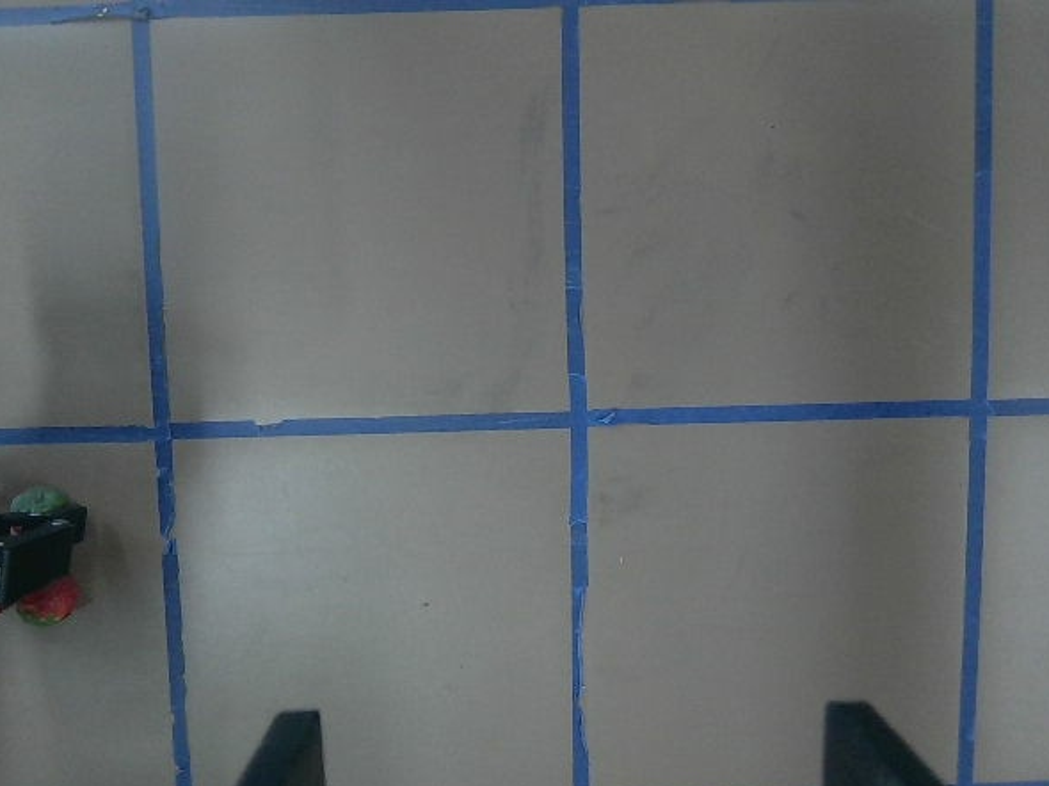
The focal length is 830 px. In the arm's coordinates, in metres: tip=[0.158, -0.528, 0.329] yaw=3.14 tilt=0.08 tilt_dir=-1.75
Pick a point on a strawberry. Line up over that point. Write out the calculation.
Strawberry: at (54, 603)
Going straight down, the gripper lands at: (525, 511)
Offset right in the picture: about -0.268 m
Offset up in the picture: about -0.042 m
Picture right, in the arm's axes = (cos(yaw), sin(yaw)) = (cos(3.14), sin(3.14)) = (-1.000, 0.002)
Picture up, in the arm's axes = (-sin(yaw), cos(yaw)) = (-0.002, -1.000)
Move = offset right * picture right + offset up * picture up = -0.268 * (-1.000, 0.002) + (-0.042) * (-0.002, -1.000) = (0.268, 0.041) m
New position = tip + move = (0.158, -0.528) + (0.268, 0.041) = (0.426, -0.487) m
Length of the move = sqrt(0.268^2 + 0.041^2) = 0.271 m
Lined up before moving (within 0.02 m)? 0.271 >= 0.02, so no
